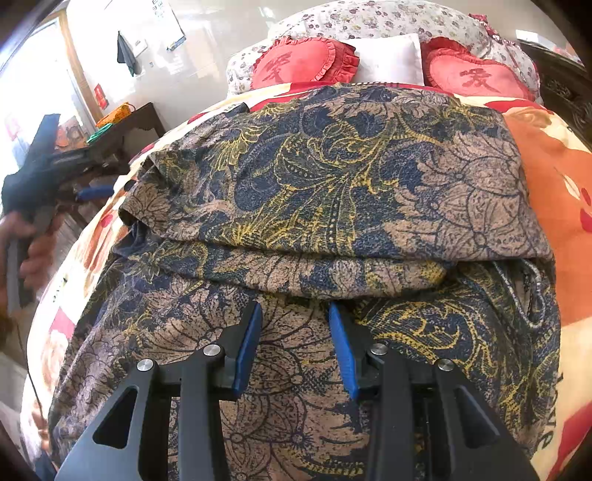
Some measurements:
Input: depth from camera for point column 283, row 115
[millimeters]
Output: ~217 mm.
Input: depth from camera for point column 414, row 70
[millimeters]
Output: ~463 mm.
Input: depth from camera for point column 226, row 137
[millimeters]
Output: ~241 mm.
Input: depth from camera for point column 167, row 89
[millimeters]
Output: ~1162 mm.
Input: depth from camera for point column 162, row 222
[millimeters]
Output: ~214 mm.
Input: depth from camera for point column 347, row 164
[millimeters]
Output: ~147 mm.
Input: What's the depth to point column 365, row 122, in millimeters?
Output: ~165 mm.
